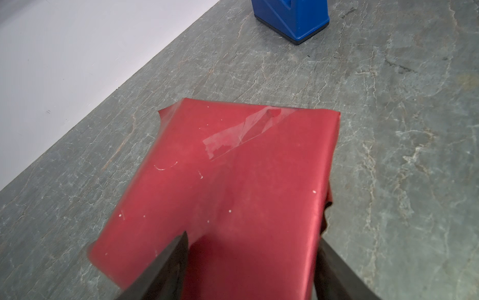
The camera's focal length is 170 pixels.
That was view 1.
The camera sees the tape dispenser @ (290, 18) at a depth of 0.254 meters.
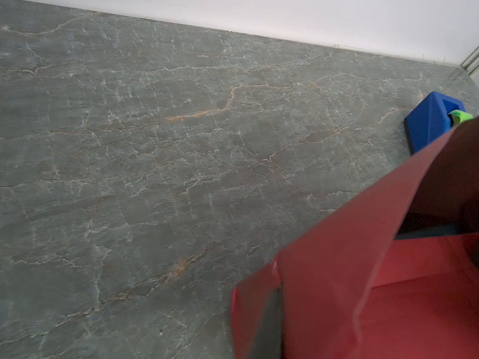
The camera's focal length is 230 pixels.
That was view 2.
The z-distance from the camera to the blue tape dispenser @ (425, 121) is 0.320 meters.
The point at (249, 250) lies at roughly 0.248 meters from the camera.
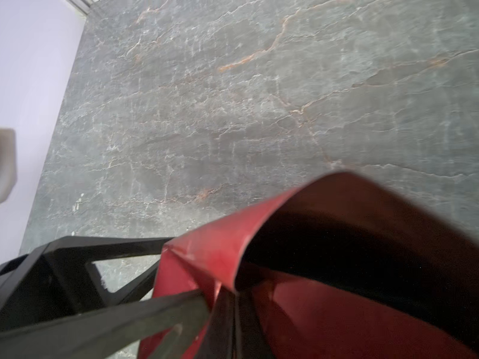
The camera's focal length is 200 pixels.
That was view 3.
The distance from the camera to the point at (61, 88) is 0.446 meters.
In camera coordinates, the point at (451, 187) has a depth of 0.173 meters.
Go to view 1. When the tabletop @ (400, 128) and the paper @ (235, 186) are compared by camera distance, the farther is the tabletop.
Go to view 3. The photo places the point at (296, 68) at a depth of 0.240 meters.
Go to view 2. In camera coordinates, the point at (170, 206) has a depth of 0.261 meters.
